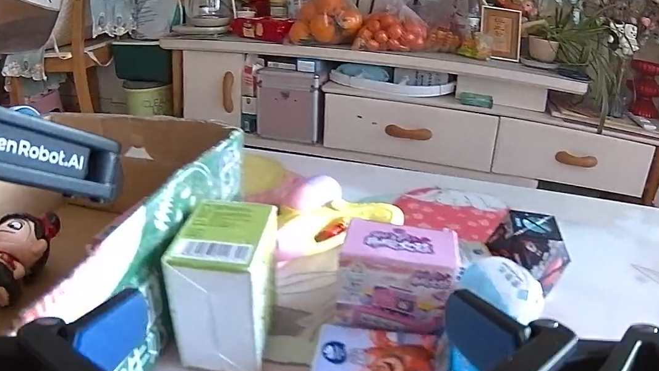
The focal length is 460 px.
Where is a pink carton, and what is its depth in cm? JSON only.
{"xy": [399, 274], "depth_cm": 25.4}
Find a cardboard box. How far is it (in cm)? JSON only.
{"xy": [216, 263], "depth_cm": 22.8}
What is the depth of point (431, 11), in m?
1.395
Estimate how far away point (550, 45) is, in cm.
124.9
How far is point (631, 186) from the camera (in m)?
1.221
